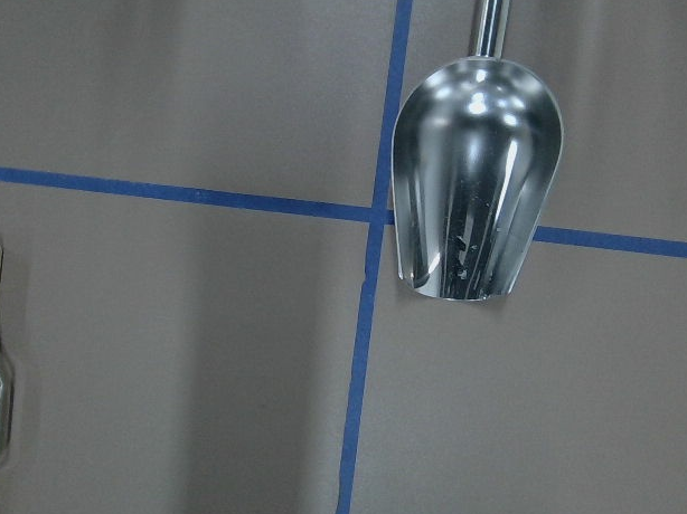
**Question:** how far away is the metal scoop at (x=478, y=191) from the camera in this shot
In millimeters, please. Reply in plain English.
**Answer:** Looking through the camera, the metal scoop at (x=478, y=191) is about 306 mm away.

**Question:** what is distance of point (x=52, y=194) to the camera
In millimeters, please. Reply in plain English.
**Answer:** Relative to the camera, point (x=52, y=194) sits at a depth of 362 mm.

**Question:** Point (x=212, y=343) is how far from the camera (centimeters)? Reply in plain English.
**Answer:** The distance from the camera to point (x=212, y=343) is 35.7 cm.

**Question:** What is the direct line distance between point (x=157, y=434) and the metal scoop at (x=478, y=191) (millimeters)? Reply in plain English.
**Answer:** The straight-line distance between point (x=157, y=434) and the metal scoop at (x=478, y=191) is 271 mm.

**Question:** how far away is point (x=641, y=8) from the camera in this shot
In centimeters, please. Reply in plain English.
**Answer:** From where the picture was taken, point (x=641, y=8) is about 32.4 cm away.

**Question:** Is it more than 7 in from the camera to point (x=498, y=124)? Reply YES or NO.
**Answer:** YES

